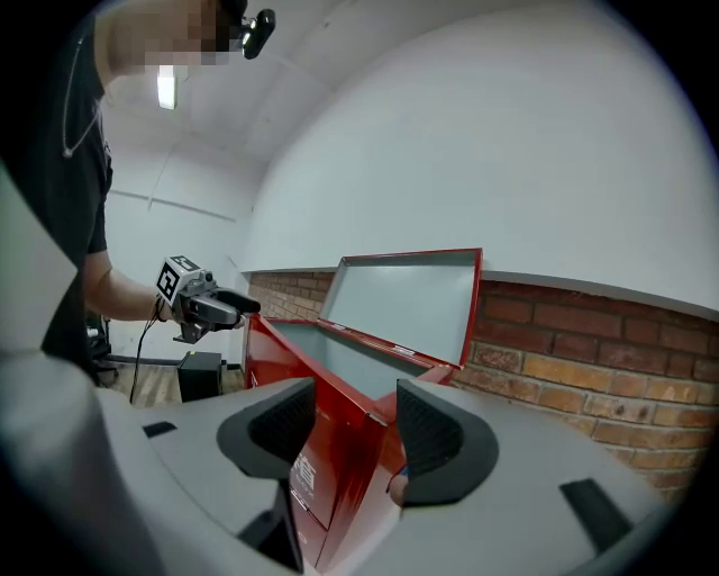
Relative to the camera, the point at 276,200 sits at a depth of 1255 millimeters.
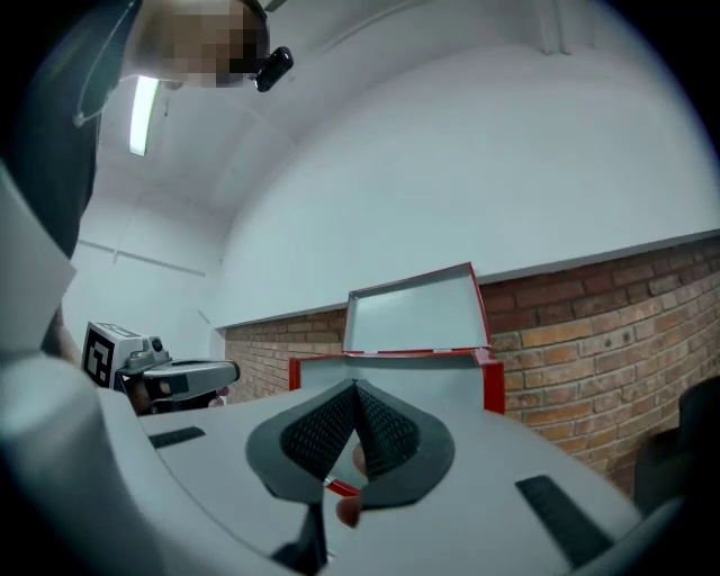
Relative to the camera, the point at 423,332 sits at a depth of 388 millimeters.
